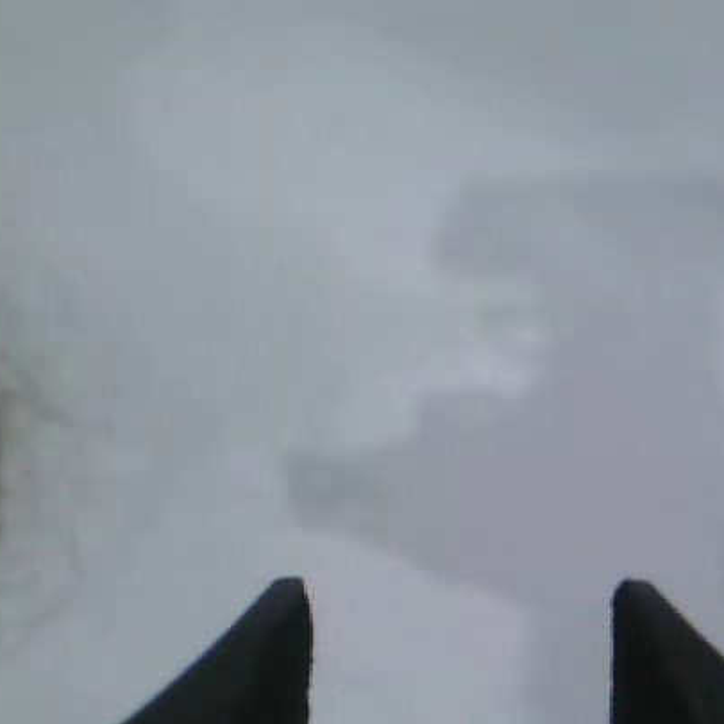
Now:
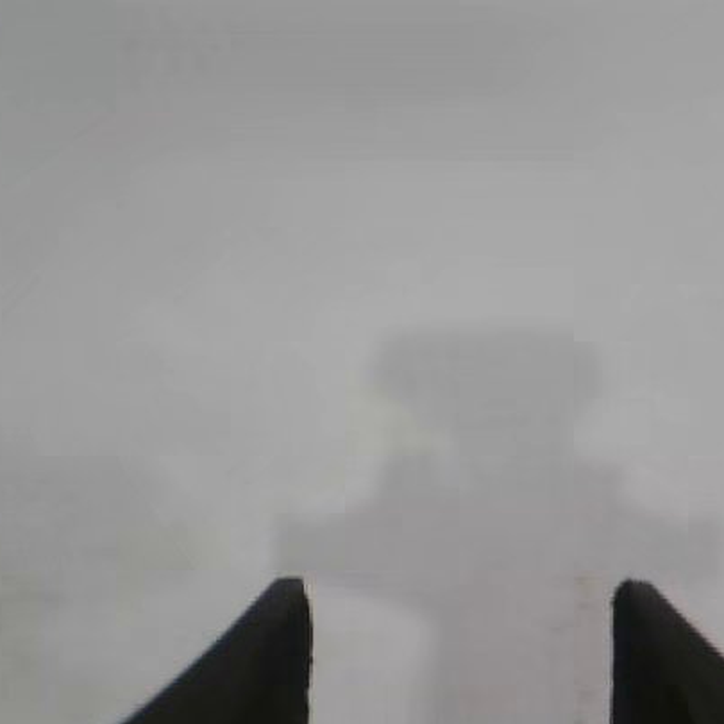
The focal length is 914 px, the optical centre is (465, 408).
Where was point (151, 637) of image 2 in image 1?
[331, 593]
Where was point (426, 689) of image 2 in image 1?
out of view
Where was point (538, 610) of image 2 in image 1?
out of view
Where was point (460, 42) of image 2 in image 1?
out of view
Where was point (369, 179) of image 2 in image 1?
out of view
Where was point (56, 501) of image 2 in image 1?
[271, 385]
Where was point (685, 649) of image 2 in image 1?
on the gripper
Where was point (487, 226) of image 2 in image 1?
out of view
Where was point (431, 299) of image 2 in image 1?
out of view
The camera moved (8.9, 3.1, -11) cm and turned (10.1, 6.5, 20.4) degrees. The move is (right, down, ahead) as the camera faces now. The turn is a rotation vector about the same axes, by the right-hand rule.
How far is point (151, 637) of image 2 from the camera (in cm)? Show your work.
In image 1: (331, 593)
Lens distortion: small
Without the rotation = (331, 593) rotated by (-10.1, -6.5, -20.4) degrees = (323, 829)
Parallax in y = 829 − 637 = 192 px
Pixels from centre = 829 − 408 = 421 px
Depth = (focal length × move down − pixels from centre × move ahead) ÷ parallax = (914 × 3.1 − 421 × (-11)) ÷ 192 = (2833.4 − (-4631)) ÷ 192 = 7464.4 ÷ 192 = 38.9 cm
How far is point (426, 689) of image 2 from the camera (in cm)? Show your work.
In image 1: out of view, so can't triangulate
Estimated depth ≈ 38.5 cm
